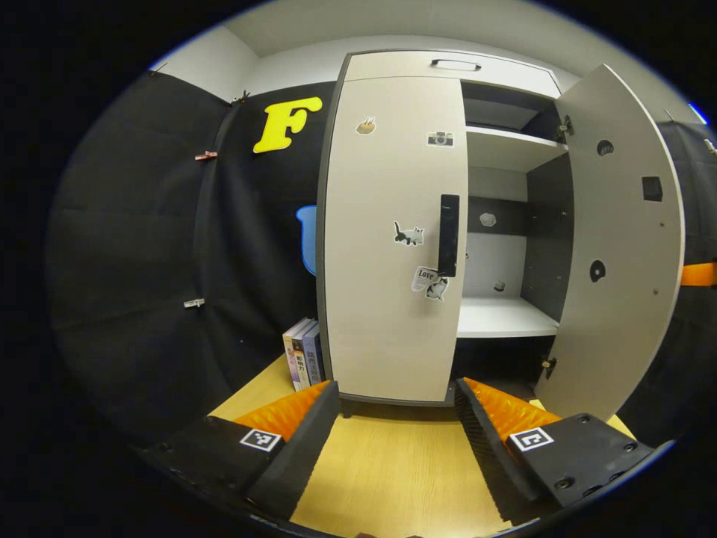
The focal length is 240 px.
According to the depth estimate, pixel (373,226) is 16 inches from the camera.
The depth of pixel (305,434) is 3 inches.
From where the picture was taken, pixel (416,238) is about 16 inches away.
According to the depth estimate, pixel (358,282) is 17 inches from the camera.
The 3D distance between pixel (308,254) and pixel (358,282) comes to 20 inches.
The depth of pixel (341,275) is 18 inches.
